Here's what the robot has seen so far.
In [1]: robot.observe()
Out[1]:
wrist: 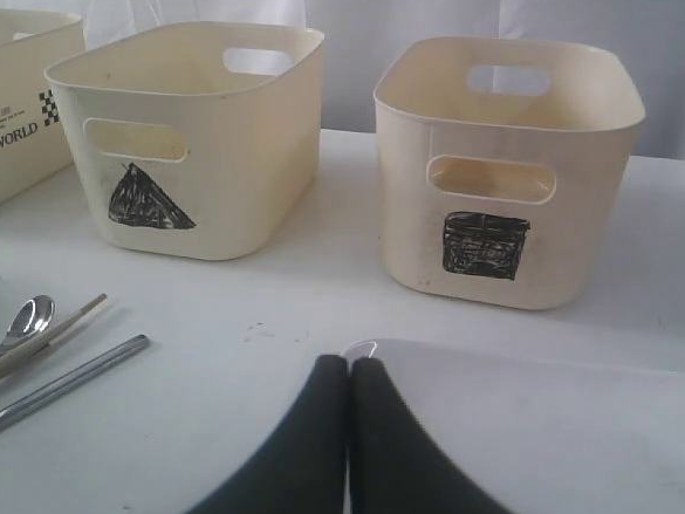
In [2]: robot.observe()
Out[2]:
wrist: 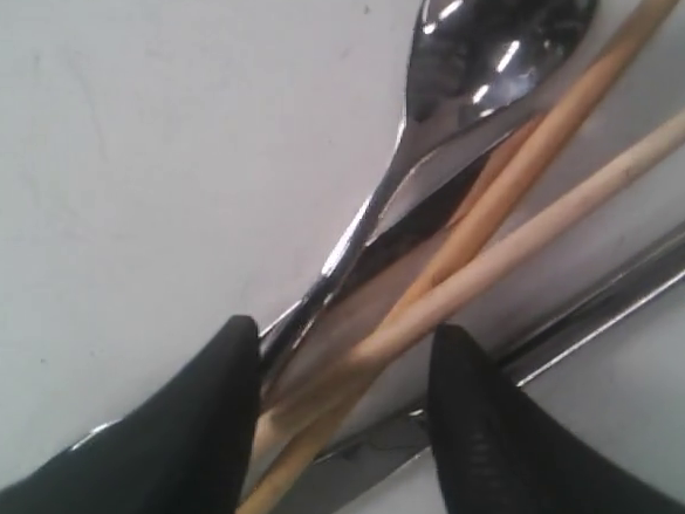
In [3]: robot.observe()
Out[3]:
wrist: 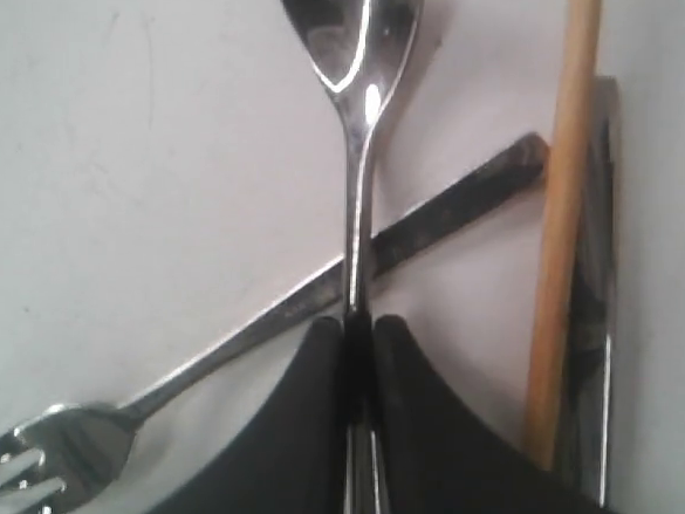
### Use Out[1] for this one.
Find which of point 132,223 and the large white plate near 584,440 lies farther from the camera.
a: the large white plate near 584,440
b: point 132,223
b: point 132,223

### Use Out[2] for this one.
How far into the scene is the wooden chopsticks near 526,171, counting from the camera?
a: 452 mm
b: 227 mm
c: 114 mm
c: 114 mm

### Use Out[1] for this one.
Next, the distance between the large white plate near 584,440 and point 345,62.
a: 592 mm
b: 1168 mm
a: 592 mm

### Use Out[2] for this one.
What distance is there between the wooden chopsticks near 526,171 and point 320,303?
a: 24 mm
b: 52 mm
b: 52 mm

